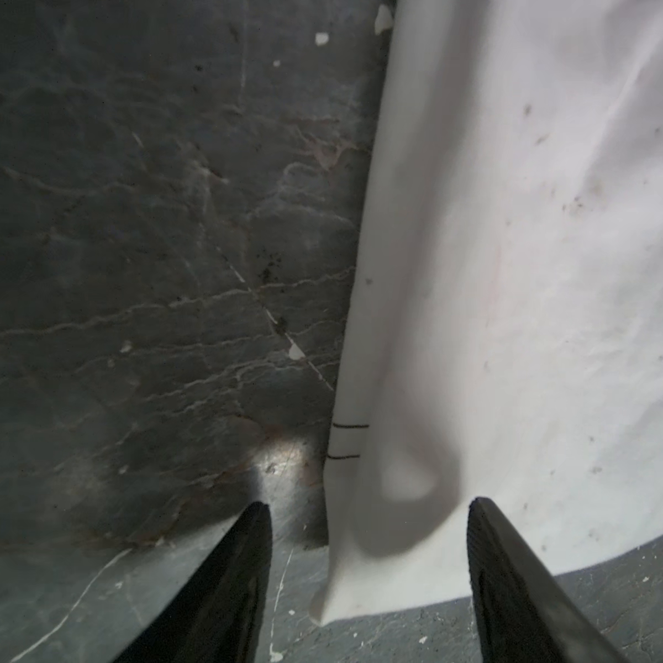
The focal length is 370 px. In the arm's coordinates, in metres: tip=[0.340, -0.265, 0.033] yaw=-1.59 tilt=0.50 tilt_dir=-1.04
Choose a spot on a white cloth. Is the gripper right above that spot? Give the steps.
White cloth: at (631, 180)
Spot straight below the gripper: (341, 491)
Error right in the picture ≈ 0.069 m
Error up in the picture ≈ 0.082 m
Picture right, in the arm's axes = (cos(yaw), sin(yaw)) = (cos(-1.59), sin(-1.59)) = (-0.019, -1.000)
Picture up, in the arm's axes = (-sin(yaw), cos(yaw)) = (1.000, -0.019)
Move = error right × picture right + error up × picture up = 0.069 × (-0.019, -1.000) + 0.082 × (1.000, -0.019) = (0.081, -0.071) m
New position = tip + move = (0.340, -0.265) + (0.081, -0.071) = (0.421, -0.336) m
Distance to move = √(0.081² + (-0.071)²) = 0.108 m
Lined up (within 0.02 m)? 0.108 ≥ 0.02, so no
